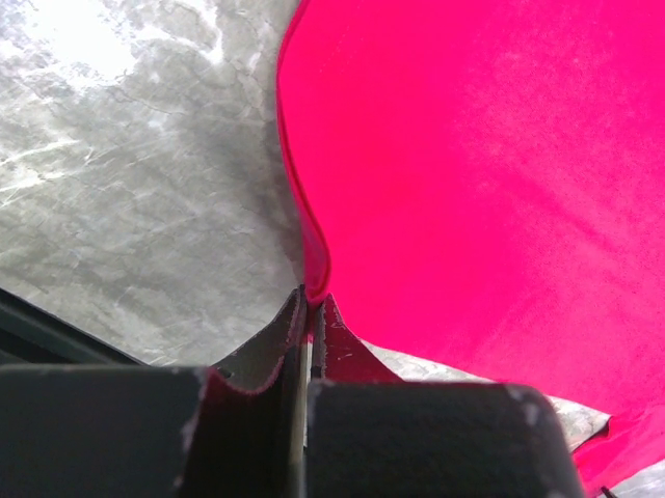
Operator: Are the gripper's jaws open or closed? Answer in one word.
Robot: Closed
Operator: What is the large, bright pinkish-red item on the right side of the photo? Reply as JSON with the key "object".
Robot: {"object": "cloth"}
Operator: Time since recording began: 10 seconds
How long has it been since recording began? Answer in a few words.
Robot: 10 seconds
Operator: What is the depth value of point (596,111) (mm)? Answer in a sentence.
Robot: Its depth is about 176mm.
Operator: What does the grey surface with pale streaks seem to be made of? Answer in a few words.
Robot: Marble or a similar stone
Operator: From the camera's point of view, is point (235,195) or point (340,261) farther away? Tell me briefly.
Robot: Point (340,261).
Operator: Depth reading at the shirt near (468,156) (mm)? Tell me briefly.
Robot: 172mm or so.
